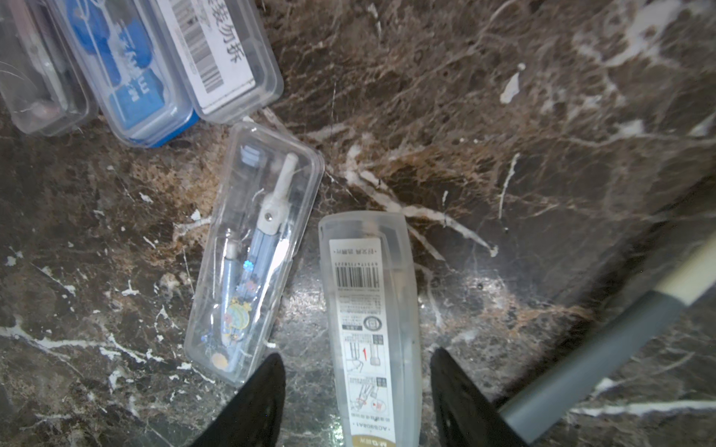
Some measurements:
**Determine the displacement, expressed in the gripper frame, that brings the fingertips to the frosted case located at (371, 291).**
0.6 centimeters to the right, 1.0 centimeters up, 2.7 centimeters forward

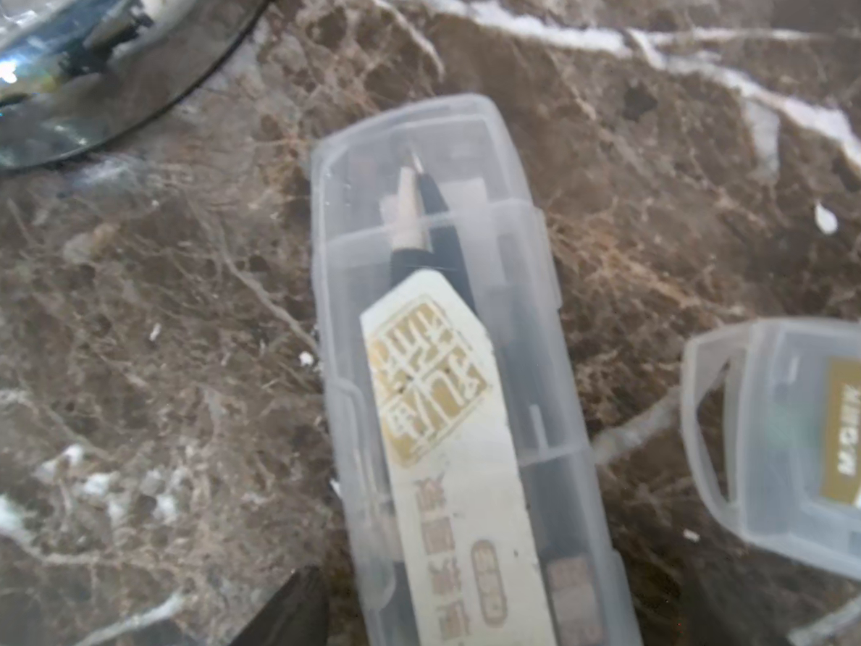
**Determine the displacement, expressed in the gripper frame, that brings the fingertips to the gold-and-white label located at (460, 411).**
0.8 centimeters to the left, 3.4 centimeters up, 0.9 centimeters forward

